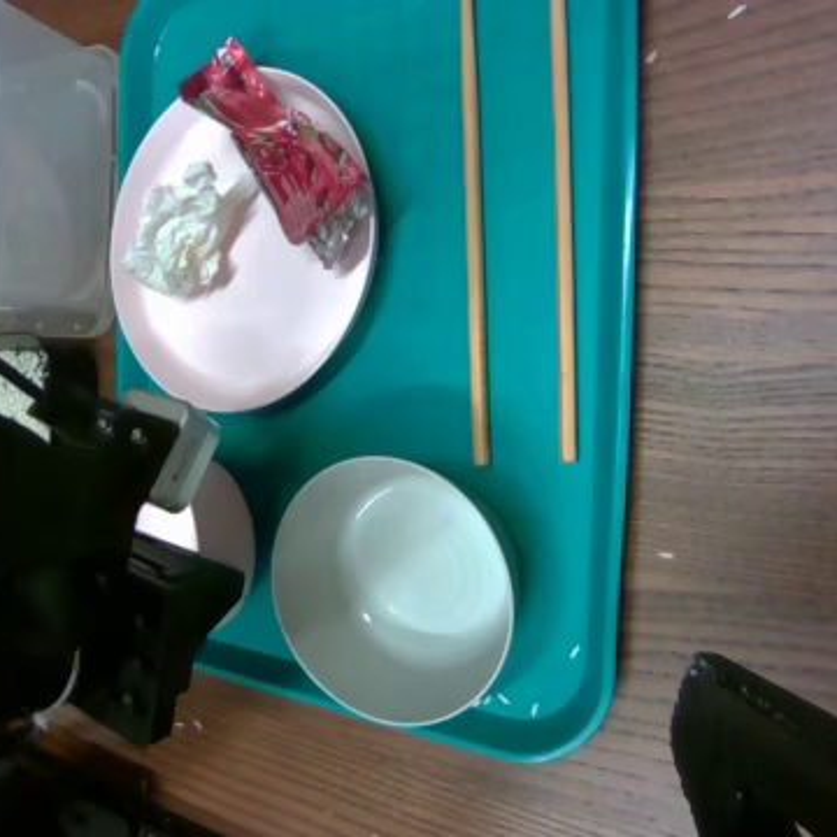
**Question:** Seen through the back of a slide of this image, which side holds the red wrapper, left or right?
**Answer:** right

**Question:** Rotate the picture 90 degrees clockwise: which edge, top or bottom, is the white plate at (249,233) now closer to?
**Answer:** top

